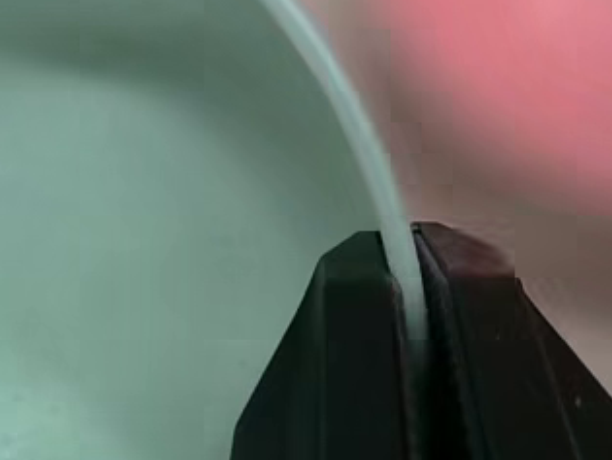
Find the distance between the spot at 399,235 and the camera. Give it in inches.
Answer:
3.2
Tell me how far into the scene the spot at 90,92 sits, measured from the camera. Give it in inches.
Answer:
4.8
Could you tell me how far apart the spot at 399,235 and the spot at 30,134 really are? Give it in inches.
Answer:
2.9
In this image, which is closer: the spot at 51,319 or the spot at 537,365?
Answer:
spot at 537,365
